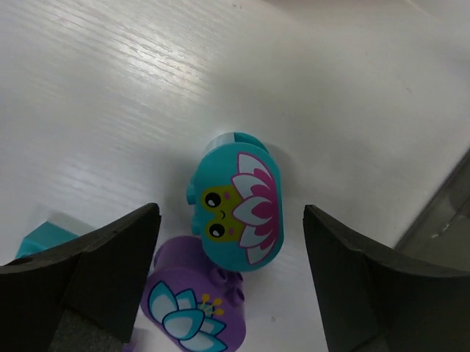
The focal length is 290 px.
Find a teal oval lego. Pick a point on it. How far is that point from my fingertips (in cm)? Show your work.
Where the fingertips would meet: pixel (230, 210), depth ≈ 14.9 cm
Teal oval lego: pixel (233, 188), depth ≈ 12.5 cm
Ahead = object depth - fingertip depth = 12.5 - 14.9 = -2.4 cm
Right of the fingertips ≈ 0.3 cm
Down from the fingertips ≈ -1.3 cm
Distance = √(ahead² + right² + down²) = √((-2.4)² + 0.3² + (-1.3)²) = 2.7 cm
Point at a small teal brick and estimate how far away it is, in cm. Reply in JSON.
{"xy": [48, 236], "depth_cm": 15.1}
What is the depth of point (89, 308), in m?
0.081
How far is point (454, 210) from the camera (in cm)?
16.7
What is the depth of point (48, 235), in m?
0.152
